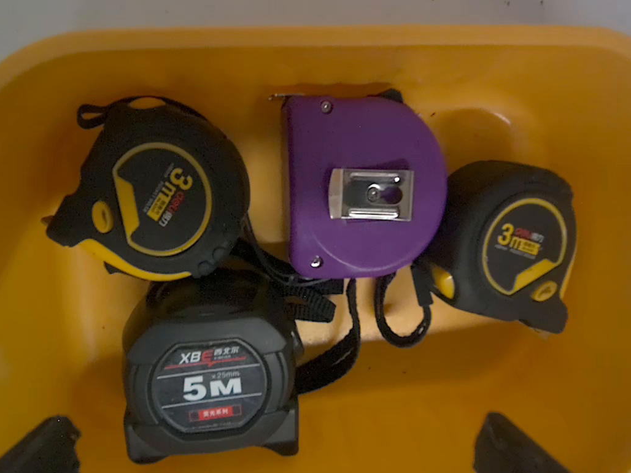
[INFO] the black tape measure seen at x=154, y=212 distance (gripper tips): 8.4 cm
